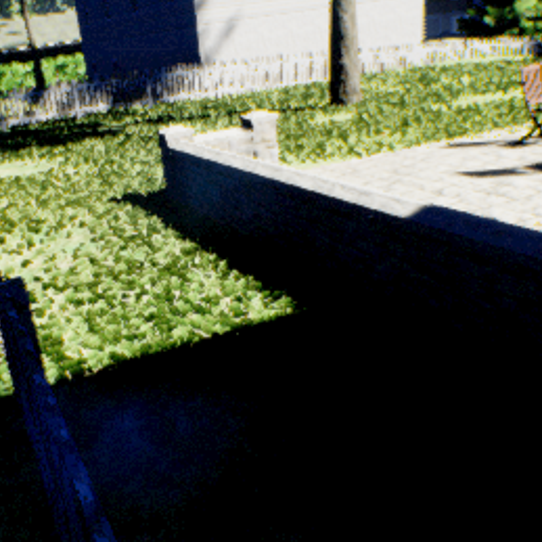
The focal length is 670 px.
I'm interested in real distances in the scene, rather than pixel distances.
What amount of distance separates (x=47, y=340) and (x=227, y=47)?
2284 cm

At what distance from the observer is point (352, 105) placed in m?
18.1

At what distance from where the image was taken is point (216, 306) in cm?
586

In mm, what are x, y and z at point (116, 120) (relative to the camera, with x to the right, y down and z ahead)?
(-5128, -4895, 21537)

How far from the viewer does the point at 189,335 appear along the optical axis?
529 cm

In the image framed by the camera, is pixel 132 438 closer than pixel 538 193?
Yes

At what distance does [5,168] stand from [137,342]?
1130cm

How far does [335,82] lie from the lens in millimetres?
18009

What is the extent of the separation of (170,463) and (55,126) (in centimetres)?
1988

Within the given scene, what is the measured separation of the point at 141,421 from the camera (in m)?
4.27

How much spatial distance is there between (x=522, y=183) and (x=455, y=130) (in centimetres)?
426

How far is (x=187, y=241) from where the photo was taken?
793 centimetres

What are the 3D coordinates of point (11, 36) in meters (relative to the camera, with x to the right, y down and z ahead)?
(-20.43, -18.34, 50.74)

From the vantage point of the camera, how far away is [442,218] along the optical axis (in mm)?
5013

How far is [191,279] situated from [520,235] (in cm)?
323

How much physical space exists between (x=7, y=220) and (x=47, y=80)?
40.5m

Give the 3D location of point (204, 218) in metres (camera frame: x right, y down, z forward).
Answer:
(-0.94, -0.69, 9.00)

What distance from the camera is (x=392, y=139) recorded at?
520 inches

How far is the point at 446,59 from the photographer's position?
94.8 ft
